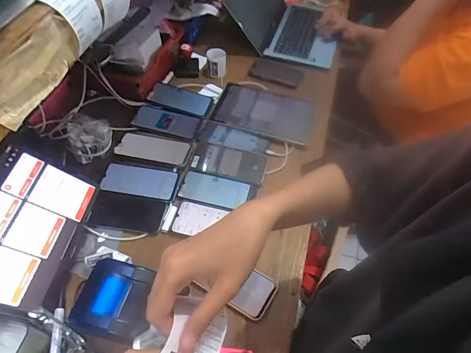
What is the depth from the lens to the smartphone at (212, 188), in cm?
70.5
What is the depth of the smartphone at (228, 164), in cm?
73.3
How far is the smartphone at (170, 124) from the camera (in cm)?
79.8
